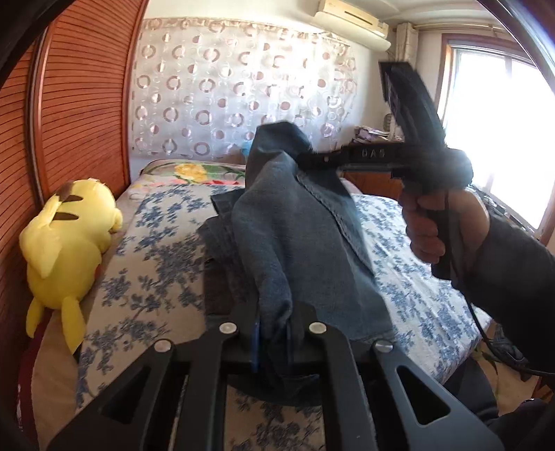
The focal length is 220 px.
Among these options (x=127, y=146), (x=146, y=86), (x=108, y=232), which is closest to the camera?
(x=108, y=232)

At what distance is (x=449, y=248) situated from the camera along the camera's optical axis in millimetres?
159

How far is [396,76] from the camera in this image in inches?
5.44

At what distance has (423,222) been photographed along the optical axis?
0.169 m

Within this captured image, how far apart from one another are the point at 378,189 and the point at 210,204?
1.845 m

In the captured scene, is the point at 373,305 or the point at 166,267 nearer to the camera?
the point at 373,305

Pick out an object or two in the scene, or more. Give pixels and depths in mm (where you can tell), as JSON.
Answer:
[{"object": "jeans", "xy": [295, 215]}, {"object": "bed", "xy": [155, 243], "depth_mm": 264}]

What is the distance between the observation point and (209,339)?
0.067 m

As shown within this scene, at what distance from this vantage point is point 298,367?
63mm

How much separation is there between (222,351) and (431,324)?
0.294 m

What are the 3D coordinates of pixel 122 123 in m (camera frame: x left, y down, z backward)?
(0.835, -0.561, -0.835)

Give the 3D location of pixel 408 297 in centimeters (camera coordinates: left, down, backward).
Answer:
(-19.3, 10.4, -26.0)

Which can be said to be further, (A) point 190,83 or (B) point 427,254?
(A) point 190,83

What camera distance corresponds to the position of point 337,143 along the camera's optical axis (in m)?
2.192

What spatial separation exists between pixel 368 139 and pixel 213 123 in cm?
158.0

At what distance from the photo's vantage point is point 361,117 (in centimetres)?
208.5

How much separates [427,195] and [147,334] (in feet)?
0.952

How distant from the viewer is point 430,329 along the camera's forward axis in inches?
8.20
